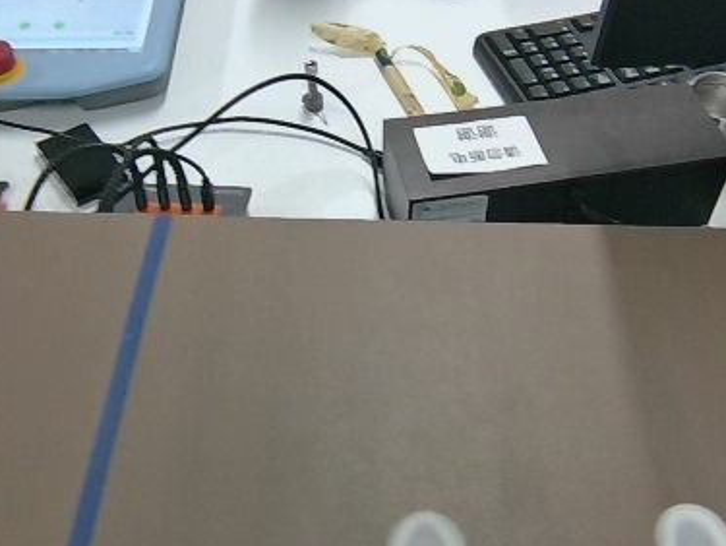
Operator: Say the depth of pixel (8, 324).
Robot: Approximately 45.8 cm.
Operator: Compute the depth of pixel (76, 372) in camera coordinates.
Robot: 43.9 cm.
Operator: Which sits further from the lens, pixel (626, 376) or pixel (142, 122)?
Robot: Pixel (142, 122) is more distant.
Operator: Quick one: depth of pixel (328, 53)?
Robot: Looks like 77.0 cm.
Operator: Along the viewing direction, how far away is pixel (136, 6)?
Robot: Around 76.2 cm.
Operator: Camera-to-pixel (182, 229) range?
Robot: Its depth is about 50.0 cm.
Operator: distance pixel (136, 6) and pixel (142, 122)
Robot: It's about 11.9 cm.
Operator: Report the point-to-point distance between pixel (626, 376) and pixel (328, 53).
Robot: They're about 44.0 cm apart.
